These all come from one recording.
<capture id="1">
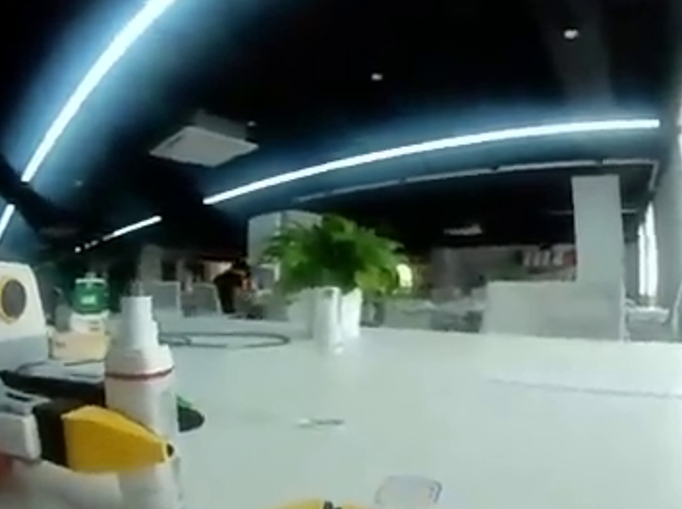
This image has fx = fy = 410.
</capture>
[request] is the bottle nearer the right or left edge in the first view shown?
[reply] Left
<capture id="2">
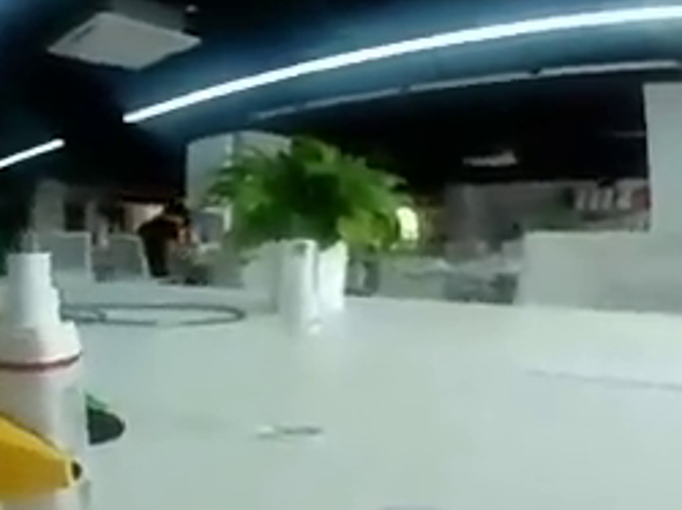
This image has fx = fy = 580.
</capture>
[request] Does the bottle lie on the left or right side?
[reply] Left
